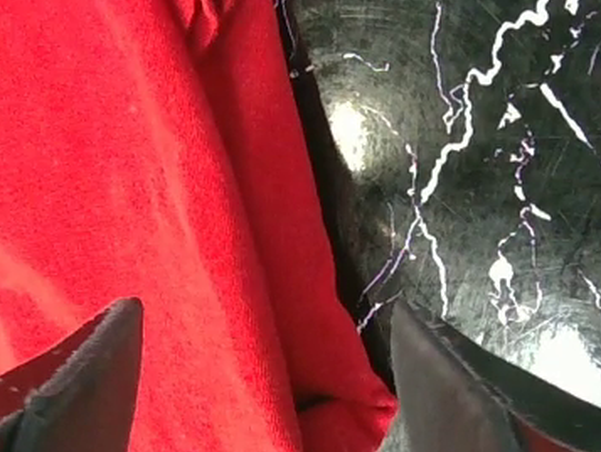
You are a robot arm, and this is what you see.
The distance from the camera to the spot at column 455, row 145 is 17.7 cm.
The distance from the camera to the spot at column 192, row 425 comes out to 19.4 cm.
Seen from the camera, the spot at column 467, row 186 lies at a depth of 17.8 cm.
The camera is separated from the spot at column 53, row 48 by 18.0 cm.
distance from the spot at column 86, row 194 to the spot at column 192, row 425 is roughly 7.5 cm
The spot at column 31, row 7 and the spot at column 475, row 363 differ in depth, and the closer of them is the spot at column 475, row 363.
The distance from the camera to the spot at column 86, row 194 is 18.7 cm.
